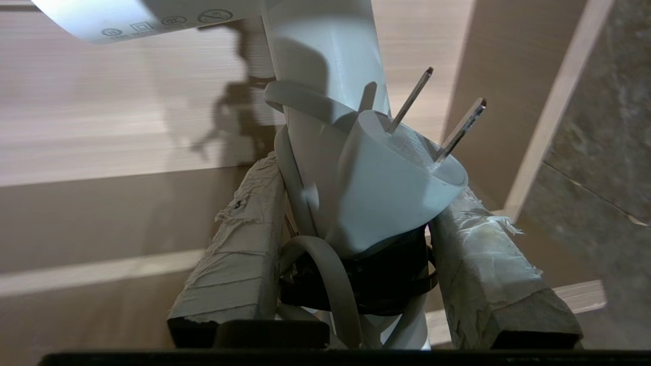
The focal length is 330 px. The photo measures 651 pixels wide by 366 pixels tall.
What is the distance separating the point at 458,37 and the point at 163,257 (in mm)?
318

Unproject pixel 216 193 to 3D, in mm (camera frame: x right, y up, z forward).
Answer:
(-99, -8, 294)

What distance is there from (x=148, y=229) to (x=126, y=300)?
5.9cm

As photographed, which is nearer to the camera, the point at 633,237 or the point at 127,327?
the point at 127,327

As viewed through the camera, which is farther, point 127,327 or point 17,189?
point 17,189

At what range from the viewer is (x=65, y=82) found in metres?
0.247

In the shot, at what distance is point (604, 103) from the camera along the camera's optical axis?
0.951ft

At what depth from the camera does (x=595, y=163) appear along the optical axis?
307mm

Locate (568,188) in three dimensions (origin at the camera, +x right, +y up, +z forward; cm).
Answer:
(25.1, -0.4, 33.9)

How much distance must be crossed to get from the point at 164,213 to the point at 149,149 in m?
0.062

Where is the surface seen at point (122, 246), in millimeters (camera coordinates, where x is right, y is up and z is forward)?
(-154, -46, 245)

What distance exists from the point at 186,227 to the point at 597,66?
382 millimetres

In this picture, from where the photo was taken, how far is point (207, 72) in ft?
0.879

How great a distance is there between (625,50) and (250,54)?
30.9 cm

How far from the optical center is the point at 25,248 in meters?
0.238

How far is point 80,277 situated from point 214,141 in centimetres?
14.5

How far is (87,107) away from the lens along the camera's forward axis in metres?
0.259

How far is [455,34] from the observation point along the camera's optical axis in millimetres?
305

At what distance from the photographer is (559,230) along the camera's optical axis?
0.359 metres

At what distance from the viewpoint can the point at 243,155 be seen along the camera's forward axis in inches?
12.44

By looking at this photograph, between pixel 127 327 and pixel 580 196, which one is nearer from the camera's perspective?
pixel 127 327
